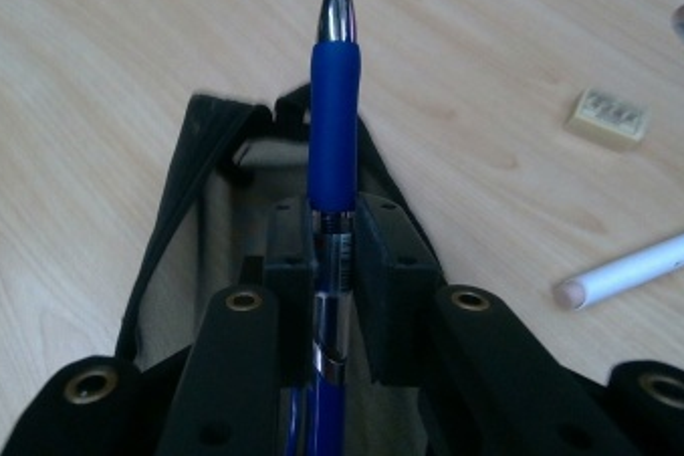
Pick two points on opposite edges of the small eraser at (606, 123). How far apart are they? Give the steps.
True size ≈ 2.4 cm
Edges: (599, 141), (617, 99)
Size in pixels = sqrt((617 - 599)^2 + (141 - 99)^2) = 46 px
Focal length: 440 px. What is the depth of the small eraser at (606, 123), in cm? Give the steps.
Distance = focal length * true size / size in pixels = 440 * 2.4 / 46 = 23.0 cm
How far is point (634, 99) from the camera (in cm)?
24.2
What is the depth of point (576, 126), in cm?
22.9
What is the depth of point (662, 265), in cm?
19.1
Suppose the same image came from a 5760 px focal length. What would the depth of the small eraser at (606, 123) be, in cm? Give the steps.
Distance = focal length * true size / size in pixels = 5760 * 2.4 / 46 = 300.5 cm
